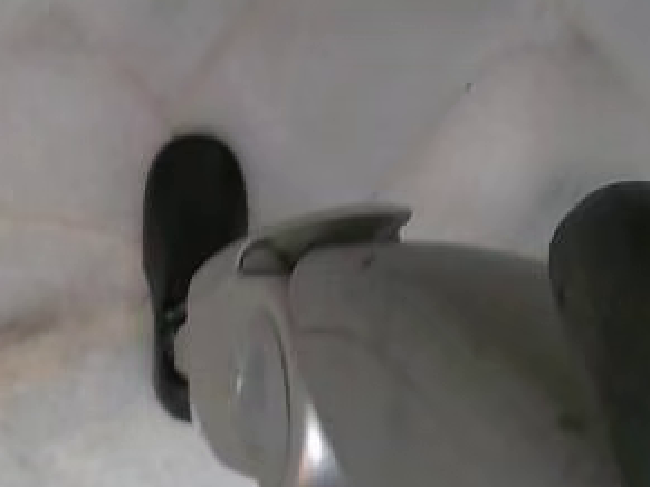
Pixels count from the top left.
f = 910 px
Does the spot at pixel (226,385) appear closer to the camera than the spot at pixel (159,327) in this picture? Write 1 for yes and 0 for no.
1
Work out how far the spot at pixel (173,447) is from the camera's viewpoint. Round it.
62 cm
Estimate the camera's range to the spot at pixel (307,182). Round it.
61 cm
quick q: the spot at pixel (311,389) farther from cam than the spot at pixel (626,438)? Write 1 for yes and 0 for no.
1
distance from camera to the spot at pixel (79,108)? Round it.
58 cm
How far from the spot at pixel (79,108) is the spot at pixel (159,327)? Round it.
15 cm
The spot at pixel (173,447) is how far from the spot at pixel (626,438)? Round it.
56 cm
